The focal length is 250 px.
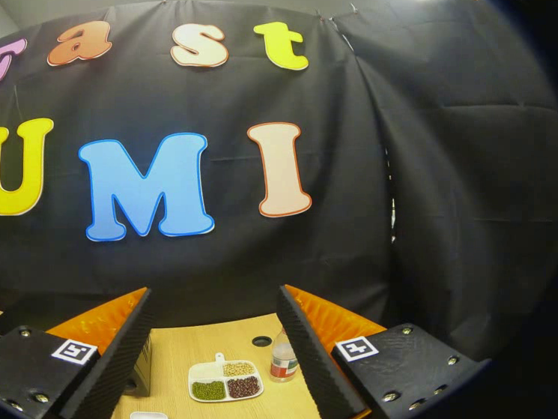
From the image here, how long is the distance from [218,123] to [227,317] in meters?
0.719

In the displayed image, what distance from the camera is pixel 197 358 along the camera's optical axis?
19.66 inches

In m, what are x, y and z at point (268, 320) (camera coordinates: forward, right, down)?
(0.726, -0.011, 0.411)

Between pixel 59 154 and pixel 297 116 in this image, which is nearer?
pixel 59 154

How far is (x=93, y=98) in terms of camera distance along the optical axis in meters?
0.510

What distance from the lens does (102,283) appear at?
1.847 feet

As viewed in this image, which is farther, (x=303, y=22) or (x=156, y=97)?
(x=303, y=22)

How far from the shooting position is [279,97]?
804 mm

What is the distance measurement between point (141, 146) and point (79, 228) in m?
0.338

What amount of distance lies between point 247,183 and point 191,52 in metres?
0.588

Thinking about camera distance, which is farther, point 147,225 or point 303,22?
point 303,22

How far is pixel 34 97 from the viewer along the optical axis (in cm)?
37.8

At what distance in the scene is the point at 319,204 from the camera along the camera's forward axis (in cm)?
86.1

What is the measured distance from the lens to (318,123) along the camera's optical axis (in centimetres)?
87.5

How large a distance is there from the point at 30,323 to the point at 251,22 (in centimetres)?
159.4

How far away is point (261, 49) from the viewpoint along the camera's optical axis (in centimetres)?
78.6

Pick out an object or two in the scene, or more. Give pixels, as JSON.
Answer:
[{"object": "oven", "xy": [138, 375]}]

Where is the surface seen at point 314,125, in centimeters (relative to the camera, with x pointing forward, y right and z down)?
(86.7, 15.0, -35.0)
